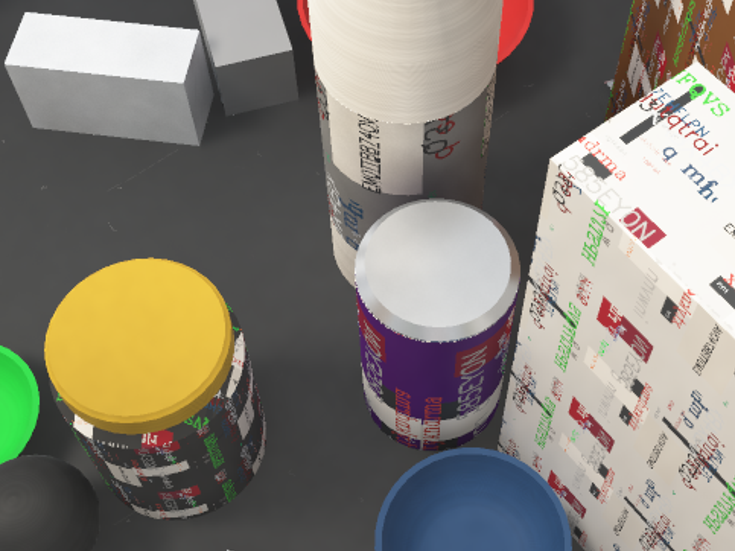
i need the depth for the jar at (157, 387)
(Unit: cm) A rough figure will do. 44 centimetres.
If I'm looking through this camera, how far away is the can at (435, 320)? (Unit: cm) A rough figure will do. 44 centimetres.
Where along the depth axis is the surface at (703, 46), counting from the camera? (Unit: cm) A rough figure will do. 44 centimetres.
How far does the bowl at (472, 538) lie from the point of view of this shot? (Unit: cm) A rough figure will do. 52 centimetres.
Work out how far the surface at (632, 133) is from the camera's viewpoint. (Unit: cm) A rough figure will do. 34 centimetres.
